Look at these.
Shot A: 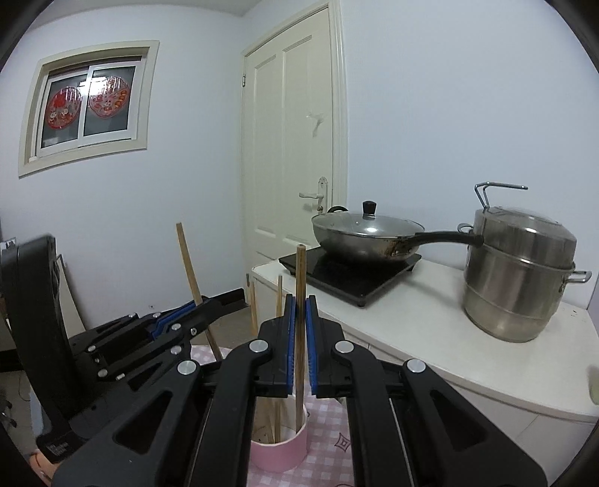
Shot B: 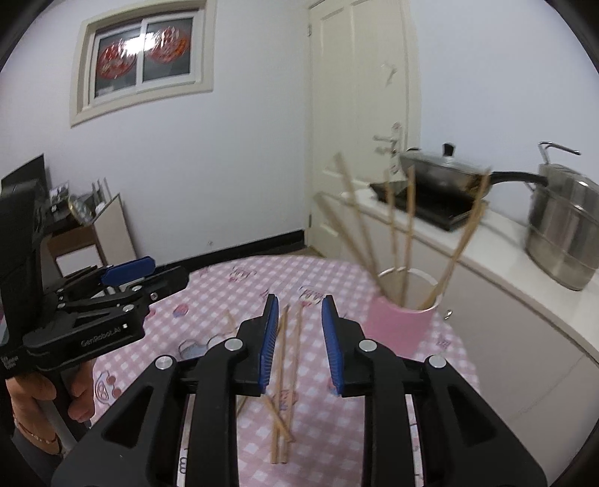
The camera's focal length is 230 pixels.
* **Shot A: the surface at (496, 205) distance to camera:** 50.6 cm
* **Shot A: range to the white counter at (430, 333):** 36.4 cm
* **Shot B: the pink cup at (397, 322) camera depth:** 21.4 cm
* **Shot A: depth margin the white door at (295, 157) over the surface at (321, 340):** 104.9 cm
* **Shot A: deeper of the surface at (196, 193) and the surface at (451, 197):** the surface at (196, 193)
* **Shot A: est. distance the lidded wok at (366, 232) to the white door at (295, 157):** 77.1 cm
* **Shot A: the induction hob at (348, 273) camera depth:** 54.6 cm
